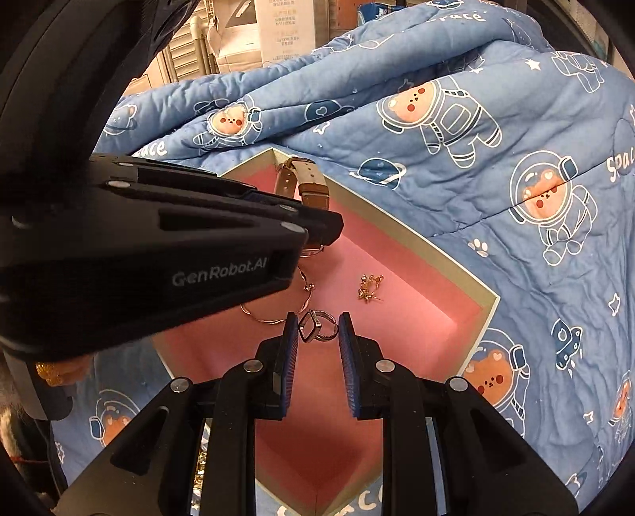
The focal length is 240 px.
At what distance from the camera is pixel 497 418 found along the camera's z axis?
0.144 ft

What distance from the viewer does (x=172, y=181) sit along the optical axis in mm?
87

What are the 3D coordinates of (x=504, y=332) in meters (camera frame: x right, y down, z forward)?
(0.143, 0.058, 0.139)

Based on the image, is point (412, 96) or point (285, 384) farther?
point (412, 96)

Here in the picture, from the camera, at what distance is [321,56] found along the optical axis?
24.4 centimetres

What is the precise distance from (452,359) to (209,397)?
0.118m

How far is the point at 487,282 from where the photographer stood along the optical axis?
0.162 meters

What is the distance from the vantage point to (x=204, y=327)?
15.2cm

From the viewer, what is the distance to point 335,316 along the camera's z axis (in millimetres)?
156

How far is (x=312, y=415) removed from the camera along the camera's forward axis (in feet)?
0.401

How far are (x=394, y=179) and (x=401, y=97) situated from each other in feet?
0.266

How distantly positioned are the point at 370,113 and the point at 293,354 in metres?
0.213

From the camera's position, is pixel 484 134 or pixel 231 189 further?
pixel 484 134

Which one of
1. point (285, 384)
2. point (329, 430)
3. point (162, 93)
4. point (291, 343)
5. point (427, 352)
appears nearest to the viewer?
point (285, 384)

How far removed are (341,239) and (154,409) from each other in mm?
167

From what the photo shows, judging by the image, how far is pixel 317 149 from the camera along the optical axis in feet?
0.804

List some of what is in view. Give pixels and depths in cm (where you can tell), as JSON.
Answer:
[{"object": "silver ring", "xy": [318, 330]}, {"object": "small gold earring", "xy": [369, 288], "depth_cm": 16.1}, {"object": "thin gold bangle", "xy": [274, 314]}]

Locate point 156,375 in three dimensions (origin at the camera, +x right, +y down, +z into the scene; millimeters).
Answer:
(-114, 85, 130)
